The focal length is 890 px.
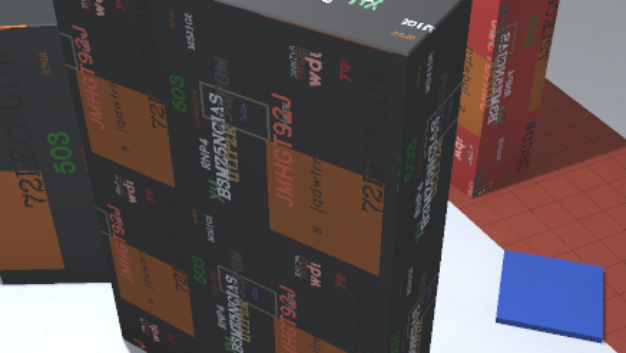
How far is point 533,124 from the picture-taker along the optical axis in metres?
0.689

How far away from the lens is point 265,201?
1.371ft

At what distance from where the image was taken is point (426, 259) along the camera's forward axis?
0.438 meters

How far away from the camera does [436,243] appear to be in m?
0.444

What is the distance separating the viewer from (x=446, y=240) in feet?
2.149

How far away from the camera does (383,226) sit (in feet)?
1.262
